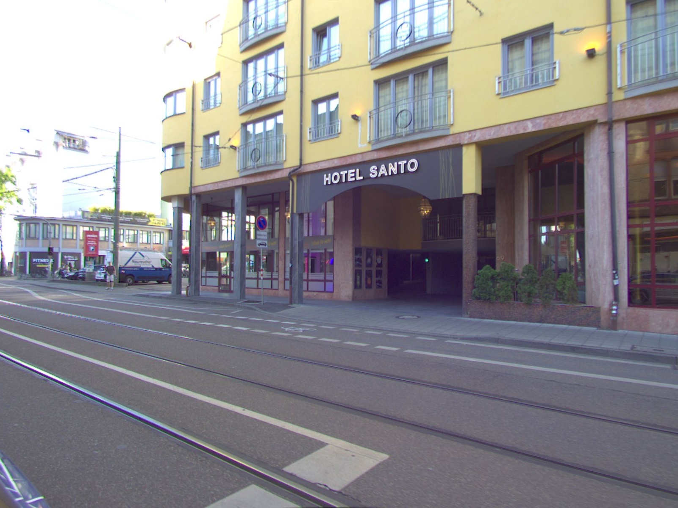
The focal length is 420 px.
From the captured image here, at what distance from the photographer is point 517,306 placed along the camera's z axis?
1132 centimetres

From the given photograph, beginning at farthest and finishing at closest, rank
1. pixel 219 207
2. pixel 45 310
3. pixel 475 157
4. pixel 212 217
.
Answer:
pixel 219 207, pixel 212 217, pixel 45 310, pixel 475 157

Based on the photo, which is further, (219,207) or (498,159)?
(219,207)

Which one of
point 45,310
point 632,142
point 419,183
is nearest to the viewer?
point 632,142

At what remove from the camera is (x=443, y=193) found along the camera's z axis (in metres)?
12.7

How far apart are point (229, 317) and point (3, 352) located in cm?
737

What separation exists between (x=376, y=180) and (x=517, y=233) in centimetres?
478

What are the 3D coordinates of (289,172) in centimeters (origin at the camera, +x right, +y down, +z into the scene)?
(-194, -313, 1658)

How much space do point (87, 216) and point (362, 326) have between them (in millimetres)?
48713

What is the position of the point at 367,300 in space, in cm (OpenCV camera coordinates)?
(127, 201, 1895)

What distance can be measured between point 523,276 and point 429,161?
4.29 meters

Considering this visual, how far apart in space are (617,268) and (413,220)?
11.5 meters

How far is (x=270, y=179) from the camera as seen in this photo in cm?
1728

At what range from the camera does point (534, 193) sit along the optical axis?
13318 millimetres

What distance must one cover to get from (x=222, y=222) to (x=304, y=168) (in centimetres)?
1189

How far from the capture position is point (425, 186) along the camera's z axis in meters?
13.0

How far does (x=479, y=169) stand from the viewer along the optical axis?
12260mm

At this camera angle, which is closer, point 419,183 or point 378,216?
point 419,183

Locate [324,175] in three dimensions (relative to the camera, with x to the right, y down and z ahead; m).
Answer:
(-0.55, -2.81, 15.57)

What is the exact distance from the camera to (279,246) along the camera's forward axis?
20.9 meters

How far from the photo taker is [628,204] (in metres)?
9.92

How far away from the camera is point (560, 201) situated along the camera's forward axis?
14.0 meters

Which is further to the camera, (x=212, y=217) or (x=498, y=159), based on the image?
(x=212, y=217)
